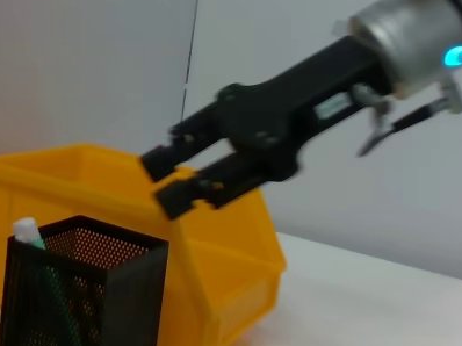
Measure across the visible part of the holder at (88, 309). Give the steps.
Physical span: about 9.6 cm
Opposite edges: (3, 299), (160, 314)
Apparent span = sqrt((160 - 3)^2 + (314 - 299)^2) = 158 px
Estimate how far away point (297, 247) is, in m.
0.827
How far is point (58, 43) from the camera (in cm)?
66.5
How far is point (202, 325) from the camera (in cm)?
46.5
